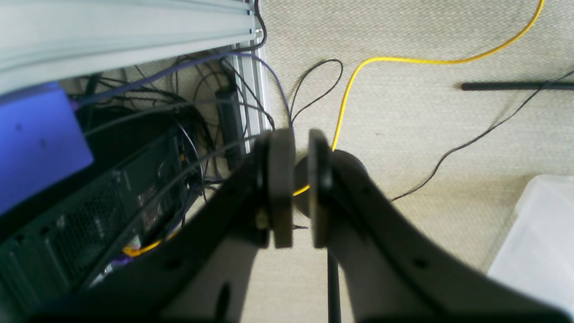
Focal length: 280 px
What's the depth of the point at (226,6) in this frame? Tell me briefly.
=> About 40.0cm from the camera.
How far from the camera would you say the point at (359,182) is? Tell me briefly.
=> It's roughly 8.6cm from the lens.
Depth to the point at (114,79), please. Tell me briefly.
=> The camera is 66.0cm from the point at (114,79).
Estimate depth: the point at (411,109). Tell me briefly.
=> Depth: 63.4cm.
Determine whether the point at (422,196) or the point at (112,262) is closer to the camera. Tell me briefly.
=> the point at (112,262)
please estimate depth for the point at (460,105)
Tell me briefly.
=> Depth: 61.7cm.
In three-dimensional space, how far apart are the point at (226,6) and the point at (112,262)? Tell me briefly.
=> About 44.0cm apart.
